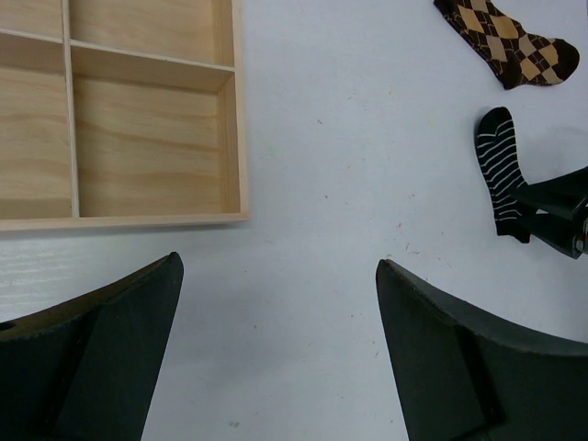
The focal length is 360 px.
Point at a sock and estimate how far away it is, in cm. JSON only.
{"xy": [494, 135], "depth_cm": 48.1}
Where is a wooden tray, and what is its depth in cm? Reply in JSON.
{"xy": [123, 121], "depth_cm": 27.0}
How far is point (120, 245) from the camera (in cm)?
27.0
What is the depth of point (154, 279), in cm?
12.1
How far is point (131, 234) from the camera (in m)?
0.274
